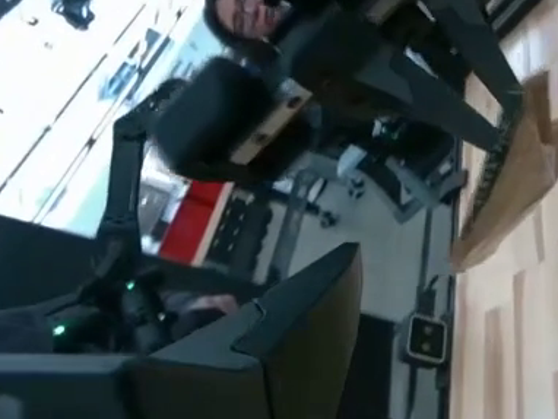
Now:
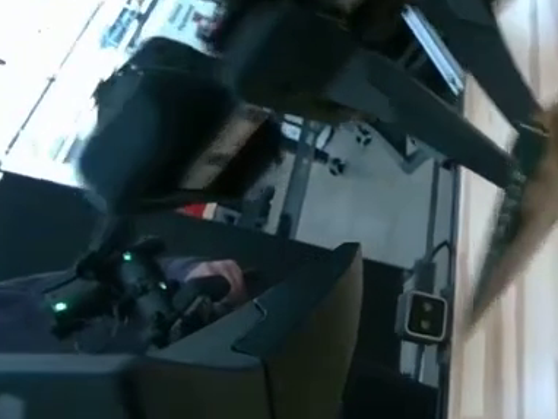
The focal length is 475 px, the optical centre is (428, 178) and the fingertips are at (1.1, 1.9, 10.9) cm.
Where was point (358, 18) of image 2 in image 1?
[386, 29]
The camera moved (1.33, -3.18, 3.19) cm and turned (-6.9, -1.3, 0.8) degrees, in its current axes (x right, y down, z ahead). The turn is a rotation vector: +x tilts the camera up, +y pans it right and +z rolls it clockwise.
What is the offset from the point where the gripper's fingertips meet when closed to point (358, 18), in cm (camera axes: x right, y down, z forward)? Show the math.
Match in image 1: (386, 29)
Lens distortion: small
Without the rotation = (386, 29) rotated by (6.9, 1.3, -0.8) degrees = (393, -36)
Parallax in y = -36 − 18 = -54 px
Pixels from centre = -36 − 178 = -214 px
Depth = (focal length × move down − pixels from centre × move ahead) / parallax = (475 × (-3.18) − (-214) × 3.19) / (-54) = (-1510.5 − (-682.66)) / (-54) = -827.84 / (-54) = 15.3 cm
Right of the camera = (x − centre x) × depth / focal length = (358 − 428) × 15.3 / 475 = -2.3 cm
Down from the camera = (y − centre y) × depth / focal length = (18 − 178) × 15.3 / 475 = -5.2 cm
Offset = (right, down, depth) − fingertips = (-2.3, -5.2, 15.3) − (1.1, 1.9, 10.9) = (-3.4, -7.1, 4.4) cm
If I closed now, would that point be between the fingertips? no
